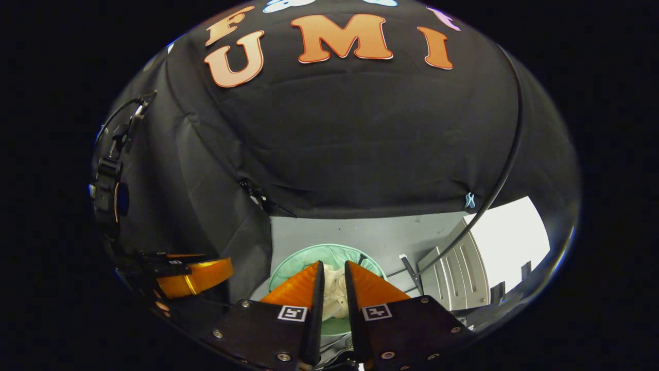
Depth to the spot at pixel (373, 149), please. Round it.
0.75 m
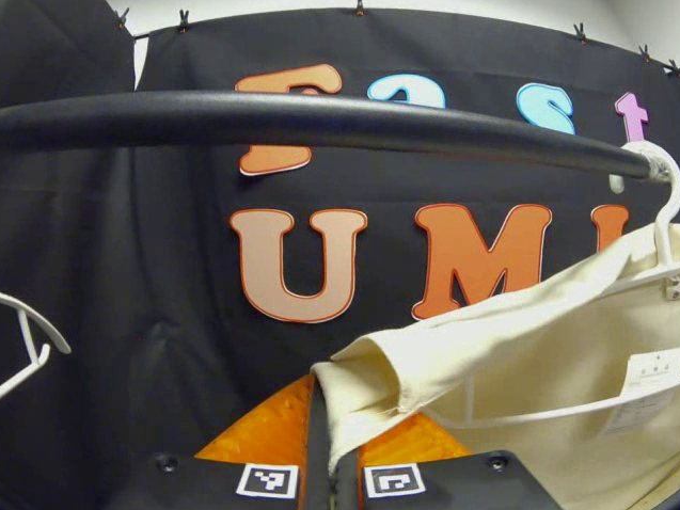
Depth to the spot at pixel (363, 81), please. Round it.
0.77 m
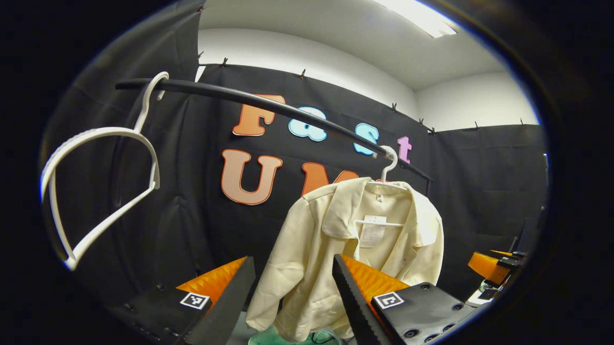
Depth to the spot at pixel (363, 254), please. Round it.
0.32 m
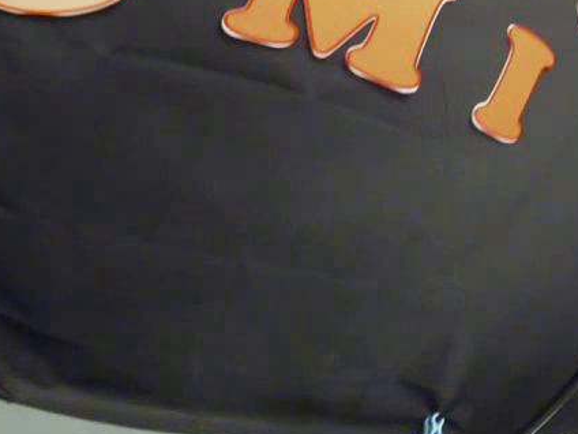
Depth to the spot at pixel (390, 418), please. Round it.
1.08 m
